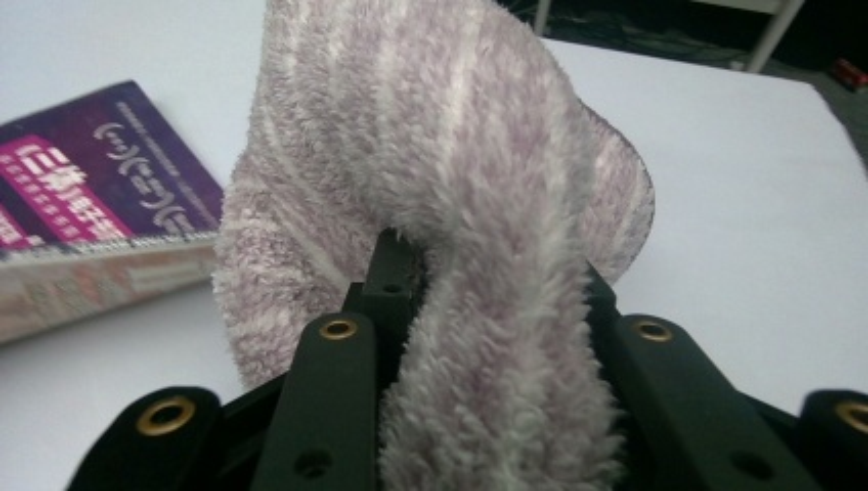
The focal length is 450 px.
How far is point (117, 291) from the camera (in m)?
0.169
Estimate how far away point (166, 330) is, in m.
0.181
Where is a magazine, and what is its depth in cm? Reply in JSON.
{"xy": [93, 193], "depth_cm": 21.9}
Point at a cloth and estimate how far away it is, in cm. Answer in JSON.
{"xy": [461, 205], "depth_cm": 7.4}
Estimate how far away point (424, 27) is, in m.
0.087
